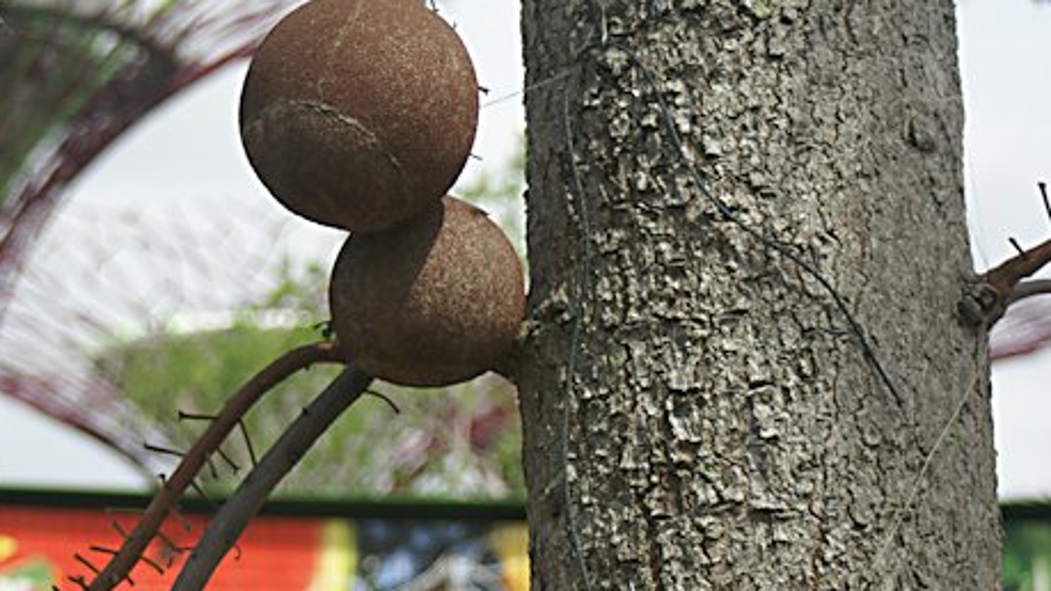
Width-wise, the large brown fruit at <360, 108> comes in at 0.17 m.
